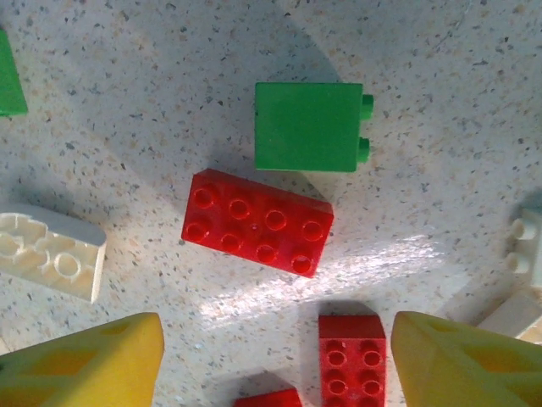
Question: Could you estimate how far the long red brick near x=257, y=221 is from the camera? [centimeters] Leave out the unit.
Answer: 14

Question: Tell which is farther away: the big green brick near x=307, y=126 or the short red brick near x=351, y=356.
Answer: short red brick

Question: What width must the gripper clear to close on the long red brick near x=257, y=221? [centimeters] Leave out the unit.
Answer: 3

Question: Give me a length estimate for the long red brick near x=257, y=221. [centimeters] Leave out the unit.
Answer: 6

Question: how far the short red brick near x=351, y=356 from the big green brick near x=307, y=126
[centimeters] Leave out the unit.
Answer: 11

